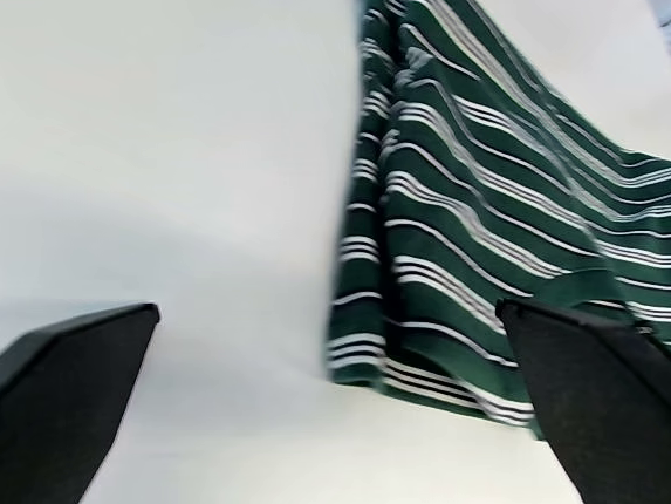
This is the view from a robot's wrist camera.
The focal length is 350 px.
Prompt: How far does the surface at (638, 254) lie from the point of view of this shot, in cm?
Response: 23 cm

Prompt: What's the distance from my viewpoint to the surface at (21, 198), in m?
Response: 0.10 m

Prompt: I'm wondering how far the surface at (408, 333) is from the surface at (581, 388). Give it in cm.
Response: 5 cm

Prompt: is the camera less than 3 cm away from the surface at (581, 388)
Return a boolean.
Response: false

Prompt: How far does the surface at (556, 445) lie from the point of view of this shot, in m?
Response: 0.07 m

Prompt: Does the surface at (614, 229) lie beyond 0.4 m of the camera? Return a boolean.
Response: false

